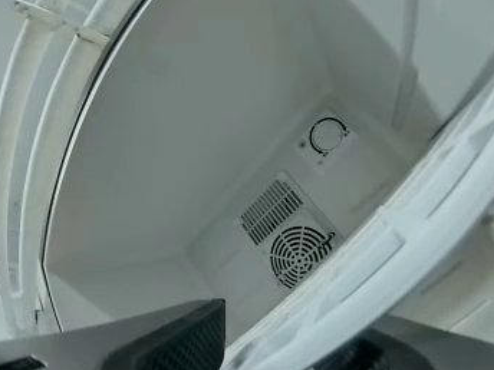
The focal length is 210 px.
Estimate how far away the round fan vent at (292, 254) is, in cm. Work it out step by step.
Actual size: about 7.3 cm
Edges: (274, 273), (316, 231)
Size in pixels = sqrt((316 - 274)^2 + (273 - 231)^2) = 59 px
Distance from the camera = focal length * actual size / size in pixels = 210 * 7.3 / 59 = 26.0 cm
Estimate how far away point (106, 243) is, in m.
0.21
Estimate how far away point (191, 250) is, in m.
0.34
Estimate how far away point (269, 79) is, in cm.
18.2
